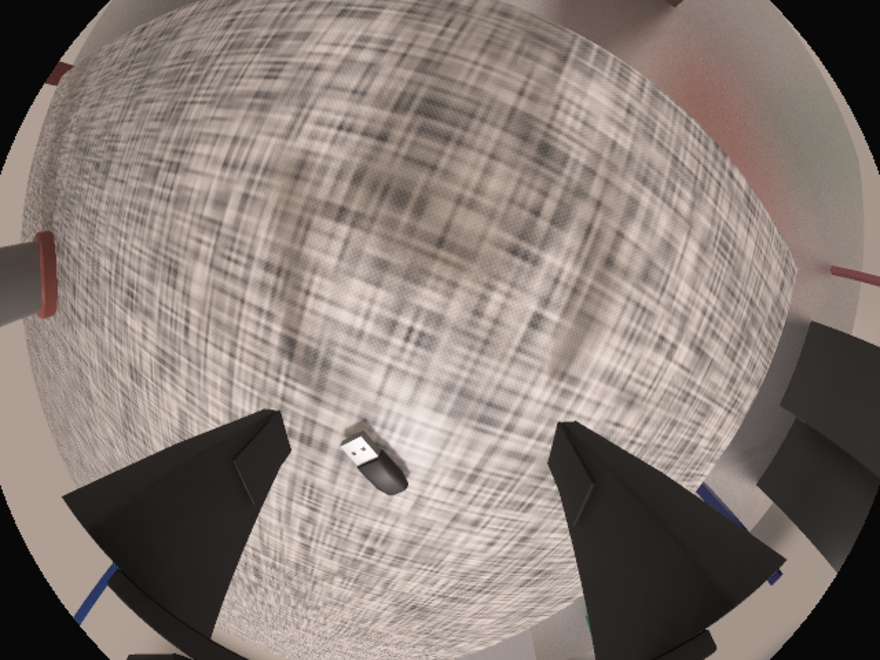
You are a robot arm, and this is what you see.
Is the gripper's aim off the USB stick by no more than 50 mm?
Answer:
Yes
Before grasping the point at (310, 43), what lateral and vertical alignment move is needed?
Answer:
47 mm to the left and 155 mm up
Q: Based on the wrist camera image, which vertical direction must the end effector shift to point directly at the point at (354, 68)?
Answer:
Up
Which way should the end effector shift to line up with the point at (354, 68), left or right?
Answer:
Left
